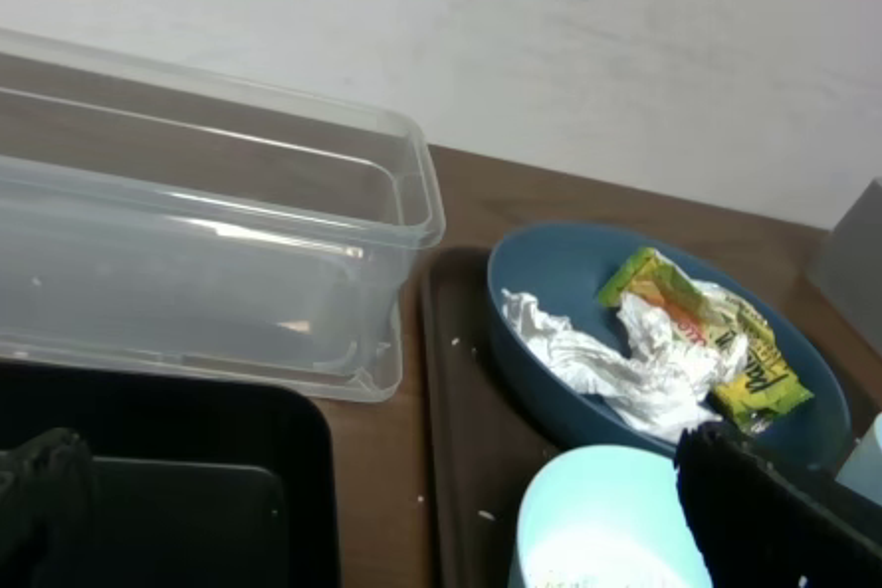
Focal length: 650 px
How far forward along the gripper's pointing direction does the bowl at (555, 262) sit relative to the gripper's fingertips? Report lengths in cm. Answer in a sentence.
The fingertips would come level with the bowl at (555, 262) after a forward move of 31.4 cm.
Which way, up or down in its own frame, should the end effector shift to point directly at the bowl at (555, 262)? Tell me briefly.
The gripper should go down.
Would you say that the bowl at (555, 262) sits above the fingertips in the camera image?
Yes.
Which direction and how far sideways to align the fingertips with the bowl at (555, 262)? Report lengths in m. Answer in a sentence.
I need to move sideways to line up with the bowl at (555, 262), and the move is 0.119 m to the right.
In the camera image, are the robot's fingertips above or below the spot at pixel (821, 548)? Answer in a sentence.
In the camera image, the robot's fingertips are above the spot at pixel (821, 548).
